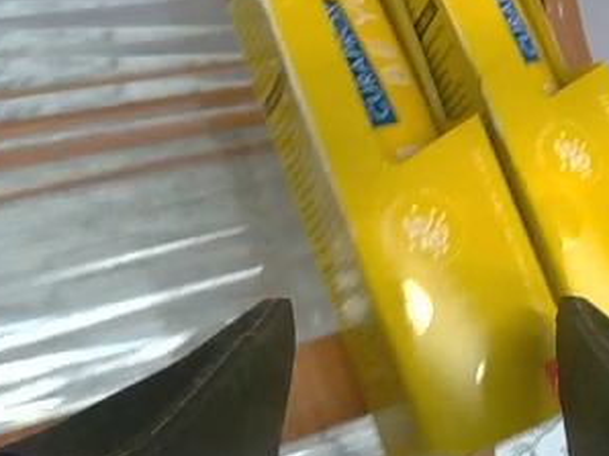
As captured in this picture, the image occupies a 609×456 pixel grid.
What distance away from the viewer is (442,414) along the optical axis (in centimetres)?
14.3

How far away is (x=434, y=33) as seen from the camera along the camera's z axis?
17.3 centimetres

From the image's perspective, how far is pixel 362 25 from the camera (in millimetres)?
170

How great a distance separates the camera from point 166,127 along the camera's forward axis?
354 mm

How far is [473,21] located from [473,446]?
89 mm

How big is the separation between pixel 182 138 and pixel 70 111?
46 mm

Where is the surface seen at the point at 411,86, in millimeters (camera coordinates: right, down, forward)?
(23, -30, 170)

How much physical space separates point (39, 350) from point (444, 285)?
0.21 meters

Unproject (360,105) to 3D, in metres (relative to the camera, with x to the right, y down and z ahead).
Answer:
(0.011, -0.024, 0.159)

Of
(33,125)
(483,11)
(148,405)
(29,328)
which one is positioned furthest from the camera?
(33,125)

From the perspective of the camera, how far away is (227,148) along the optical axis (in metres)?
0.36

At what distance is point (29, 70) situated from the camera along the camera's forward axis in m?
0.35

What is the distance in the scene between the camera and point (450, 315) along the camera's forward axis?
148 millimetres

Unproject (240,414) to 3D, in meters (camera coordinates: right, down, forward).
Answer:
(-0.008, 0.025, 0.113)

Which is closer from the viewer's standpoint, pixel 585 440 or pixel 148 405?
pixel 148 405

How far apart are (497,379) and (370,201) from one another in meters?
0.04

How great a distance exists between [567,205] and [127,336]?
210 mm

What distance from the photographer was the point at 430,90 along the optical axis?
174 millimetres

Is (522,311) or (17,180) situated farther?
(17,180)

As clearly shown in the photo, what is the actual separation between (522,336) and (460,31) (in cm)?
6.6

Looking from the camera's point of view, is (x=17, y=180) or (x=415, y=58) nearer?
(x=415, y=58)

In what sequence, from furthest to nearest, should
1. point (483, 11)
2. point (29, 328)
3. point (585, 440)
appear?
1. point (29, 328)
2. point (483, 11)
3. point (585, 440)

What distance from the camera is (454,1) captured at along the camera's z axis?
0.17 metres
